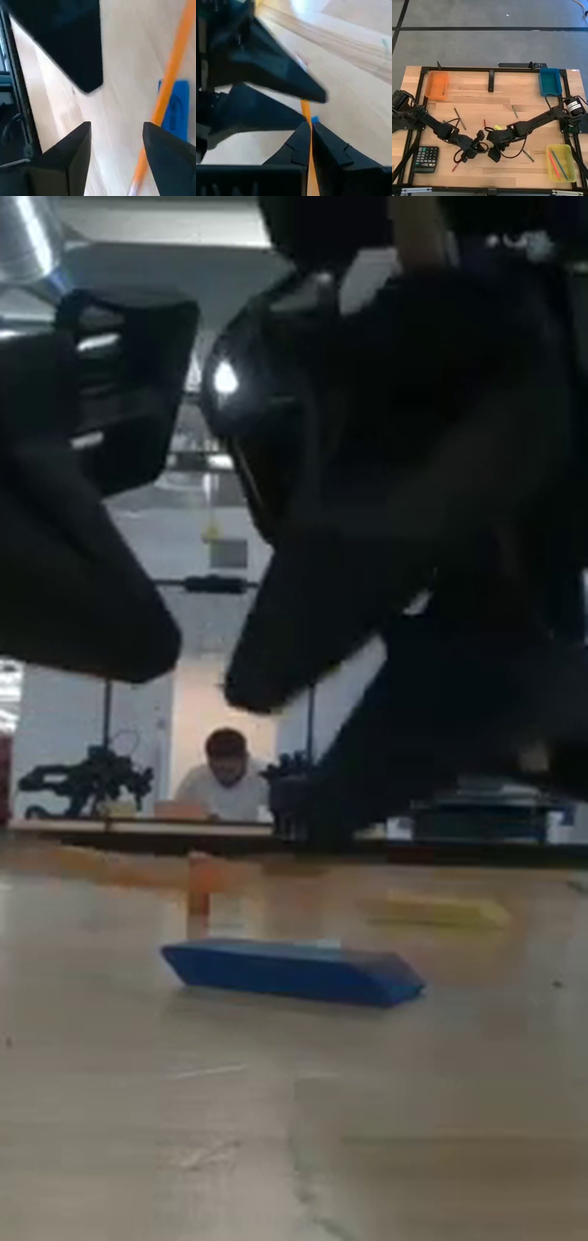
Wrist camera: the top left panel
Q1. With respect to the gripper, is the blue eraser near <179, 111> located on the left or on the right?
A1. right

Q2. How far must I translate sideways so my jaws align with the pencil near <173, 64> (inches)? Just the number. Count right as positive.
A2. 1.6

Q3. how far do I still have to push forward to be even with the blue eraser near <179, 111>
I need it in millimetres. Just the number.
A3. 18

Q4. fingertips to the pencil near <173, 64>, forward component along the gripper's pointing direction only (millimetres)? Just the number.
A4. 33

